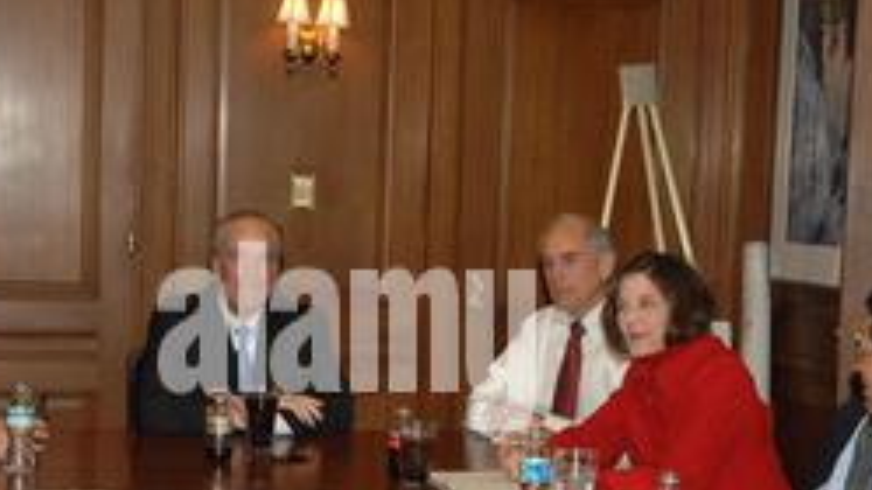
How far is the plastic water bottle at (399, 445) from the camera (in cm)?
396.9
